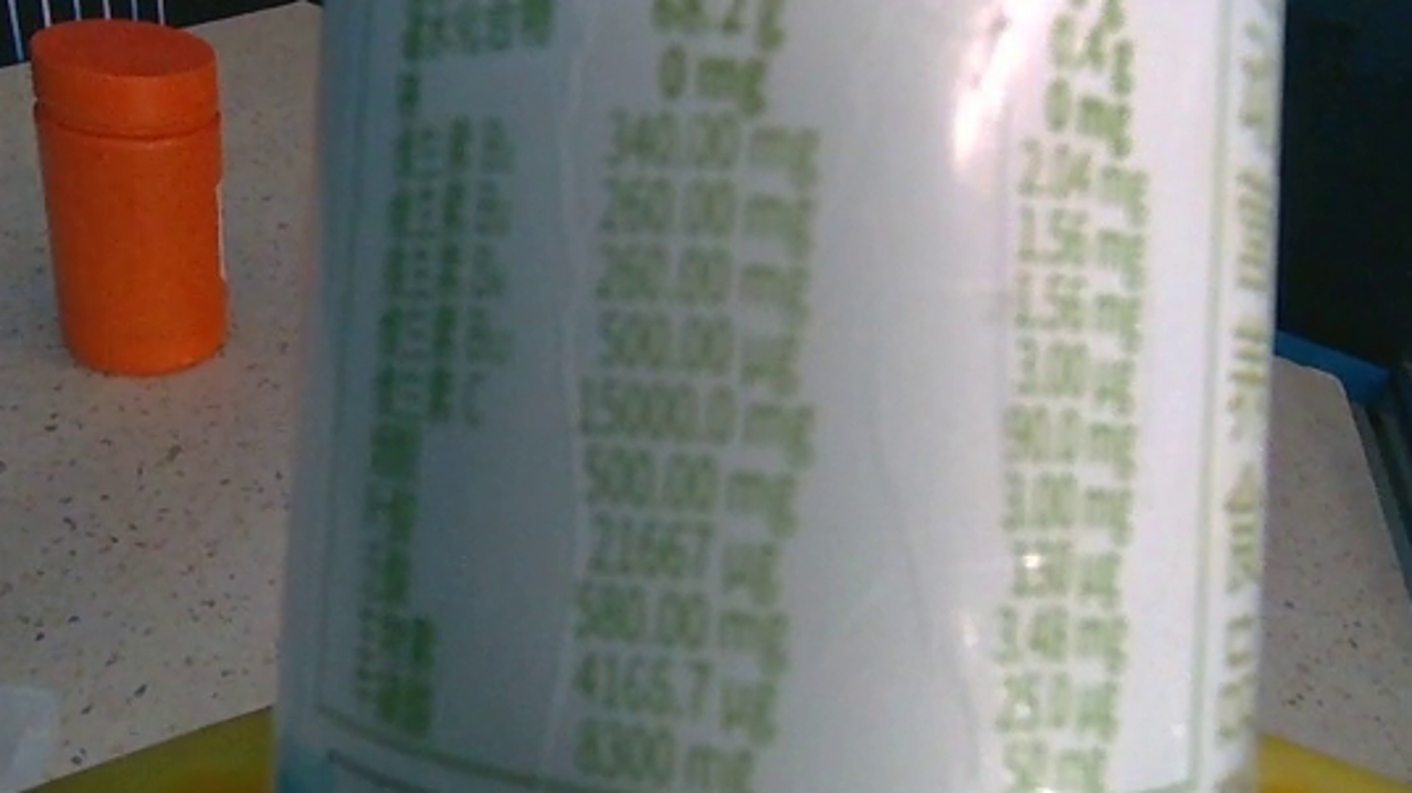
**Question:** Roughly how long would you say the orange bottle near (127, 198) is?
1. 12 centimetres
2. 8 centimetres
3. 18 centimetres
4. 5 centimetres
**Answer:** 1

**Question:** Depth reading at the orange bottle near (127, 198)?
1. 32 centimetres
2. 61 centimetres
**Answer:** 1

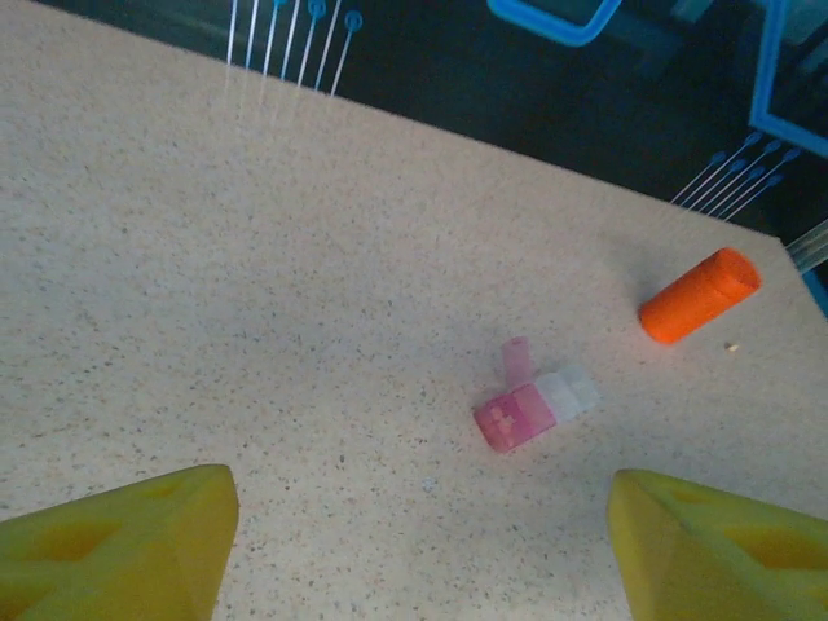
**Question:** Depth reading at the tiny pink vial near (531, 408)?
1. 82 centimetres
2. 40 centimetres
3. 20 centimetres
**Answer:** 2

